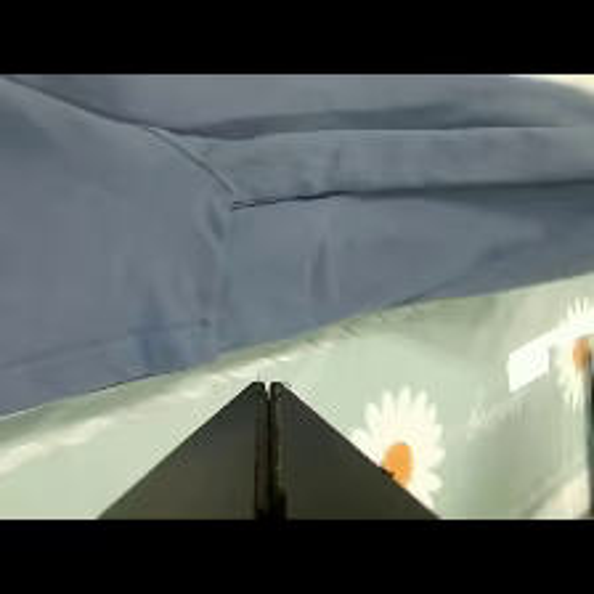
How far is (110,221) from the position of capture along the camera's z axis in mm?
314

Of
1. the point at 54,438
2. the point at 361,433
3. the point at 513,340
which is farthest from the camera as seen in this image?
the point at 513,340

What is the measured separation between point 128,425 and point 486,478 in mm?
355

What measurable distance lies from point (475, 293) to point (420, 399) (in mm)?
104

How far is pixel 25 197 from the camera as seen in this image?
0.287m

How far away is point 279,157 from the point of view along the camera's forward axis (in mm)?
385

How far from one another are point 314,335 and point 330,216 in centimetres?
7.8

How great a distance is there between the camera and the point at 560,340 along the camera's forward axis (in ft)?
2.095

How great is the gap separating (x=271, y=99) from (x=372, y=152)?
90mm

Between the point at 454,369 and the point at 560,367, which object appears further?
the point at 560,367

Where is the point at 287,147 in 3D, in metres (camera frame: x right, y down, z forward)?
(0.007, -0.098, 0.389)

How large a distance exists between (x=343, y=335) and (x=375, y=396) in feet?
0.185

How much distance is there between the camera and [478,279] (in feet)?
1.684

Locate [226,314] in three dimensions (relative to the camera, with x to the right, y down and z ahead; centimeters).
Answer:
(-2.8, 0.4, 36.2)

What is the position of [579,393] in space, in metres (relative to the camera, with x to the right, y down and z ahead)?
(0.318, 0.091, 0.670)

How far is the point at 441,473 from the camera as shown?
506 millimetres

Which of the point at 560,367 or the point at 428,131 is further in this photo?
the point at 560,367

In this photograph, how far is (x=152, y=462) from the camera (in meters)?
0.333

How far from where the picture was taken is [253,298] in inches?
14.76

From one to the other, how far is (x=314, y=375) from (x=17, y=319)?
192mm

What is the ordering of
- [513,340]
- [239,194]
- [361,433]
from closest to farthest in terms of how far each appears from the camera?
[239,194] < [361,433] < [513,340]

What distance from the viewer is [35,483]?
293 mm
